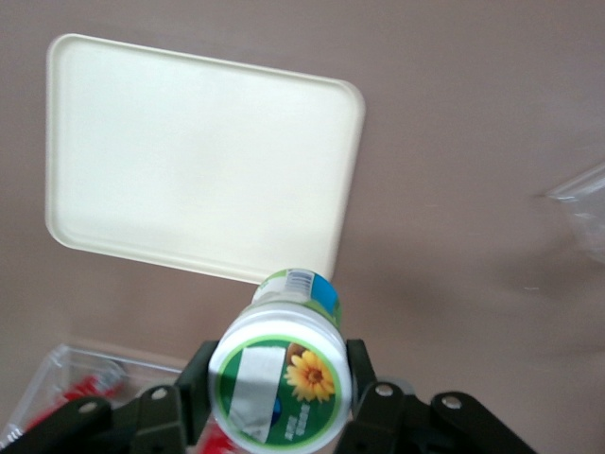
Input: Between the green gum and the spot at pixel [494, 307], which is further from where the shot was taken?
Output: the spot at pixel [494, 307]
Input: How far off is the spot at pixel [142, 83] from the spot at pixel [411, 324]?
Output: 47 centimetres
